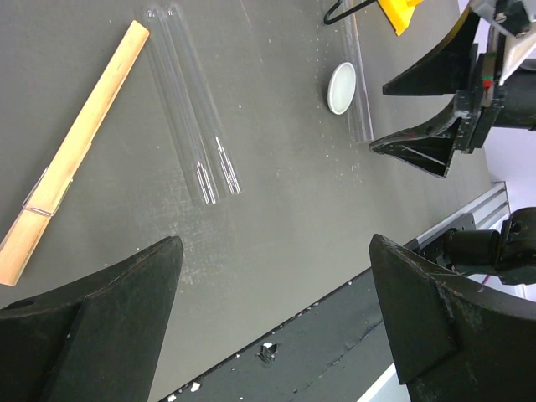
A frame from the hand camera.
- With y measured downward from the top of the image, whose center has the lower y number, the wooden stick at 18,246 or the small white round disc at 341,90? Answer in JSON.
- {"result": "the small white round disc"}
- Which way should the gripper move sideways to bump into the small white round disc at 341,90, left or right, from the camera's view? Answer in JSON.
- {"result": "right"}
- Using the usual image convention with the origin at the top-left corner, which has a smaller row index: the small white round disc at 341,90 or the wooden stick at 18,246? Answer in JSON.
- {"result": "the small white round disc"}
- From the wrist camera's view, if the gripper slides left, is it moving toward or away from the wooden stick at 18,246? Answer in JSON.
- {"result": "toward"}
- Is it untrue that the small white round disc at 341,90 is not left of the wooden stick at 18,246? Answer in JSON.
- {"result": "no"}
